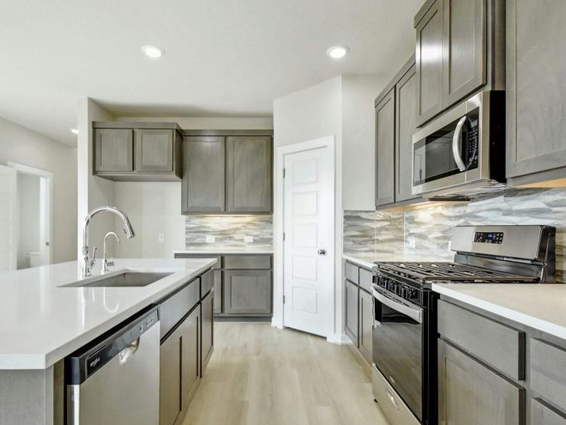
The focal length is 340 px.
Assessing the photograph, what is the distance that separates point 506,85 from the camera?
1414 mm

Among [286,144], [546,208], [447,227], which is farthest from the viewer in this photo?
[286,144]

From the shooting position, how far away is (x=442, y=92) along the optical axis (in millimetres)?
1770

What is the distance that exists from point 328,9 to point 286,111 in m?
1.51

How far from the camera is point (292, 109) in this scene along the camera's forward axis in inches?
148

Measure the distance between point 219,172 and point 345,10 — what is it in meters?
2.42

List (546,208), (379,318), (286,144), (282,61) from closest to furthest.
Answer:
(546,208)
(379,318)
(282,61)
(286,144)

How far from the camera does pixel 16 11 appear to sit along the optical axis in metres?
2.36

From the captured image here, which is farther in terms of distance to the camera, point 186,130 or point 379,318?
point 186,130

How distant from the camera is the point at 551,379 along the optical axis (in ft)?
2.96

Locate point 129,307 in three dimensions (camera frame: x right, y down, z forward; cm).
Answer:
(-48, 30, 104)

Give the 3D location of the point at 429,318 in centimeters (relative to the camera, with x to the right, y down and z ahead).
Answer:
(64, 46, 146)

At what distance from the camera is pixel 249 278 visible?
4022 millimetres

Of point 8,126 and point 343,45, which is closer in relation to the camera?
point 343,45

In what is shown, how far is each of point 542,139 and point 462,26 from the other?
2.36ft

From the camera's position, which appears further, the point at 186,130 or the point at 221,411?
the point at 186,130

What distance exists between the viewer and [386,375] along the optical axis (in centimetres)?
189

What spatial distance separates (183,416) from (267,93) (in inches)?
124

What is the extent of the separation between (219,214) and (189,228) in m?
0.53

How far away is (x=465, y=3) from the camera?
1590 millimetres

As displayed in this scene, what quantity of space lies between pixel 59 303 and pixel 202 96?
3260mm

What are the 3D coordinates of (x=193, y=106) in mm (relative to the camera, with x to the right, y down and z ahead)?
(-1116, -1317, 4194)

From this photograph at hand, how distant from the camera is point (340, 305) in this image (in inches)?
127
